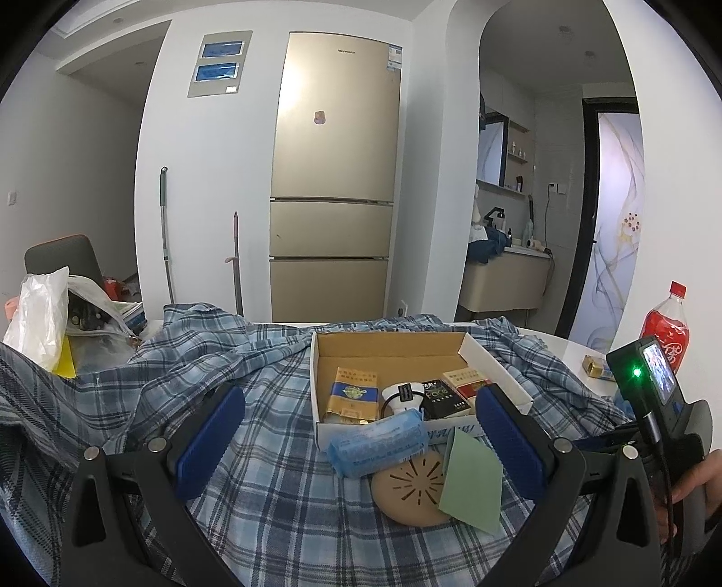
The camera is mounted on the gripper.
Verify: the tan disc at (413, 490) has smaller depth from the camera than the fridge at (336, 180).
Yes.
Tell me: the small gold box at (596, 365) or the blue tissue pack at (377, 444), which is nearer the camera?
The closer one is the blue tissue pack.
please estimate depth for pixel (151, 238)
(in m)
About 1.296 metres.
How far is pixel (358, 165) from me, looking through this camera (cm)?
Its depth is about 104.5 centimetres.
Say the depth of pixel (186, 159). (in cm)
Looks like 120.3 centimetres.
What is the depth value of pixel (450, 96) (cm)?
Roughly 108.1 centimetres.
